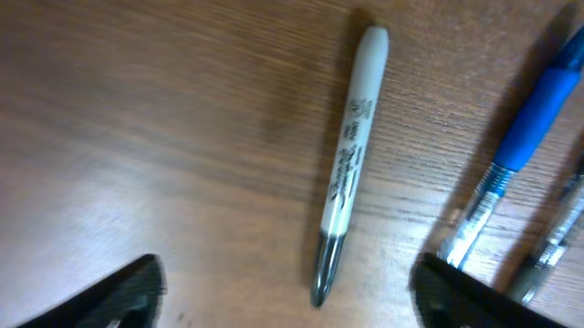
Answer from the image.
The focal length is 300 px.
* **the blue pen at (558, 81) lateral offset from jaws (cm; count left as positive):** -9.9
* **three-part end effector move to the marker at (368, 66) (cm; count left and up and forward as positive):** [-2.8, 5.7, 4.0]
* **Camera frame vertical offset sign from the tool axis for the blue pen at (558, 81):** up
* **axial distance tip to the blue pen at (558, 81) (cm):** 4.0
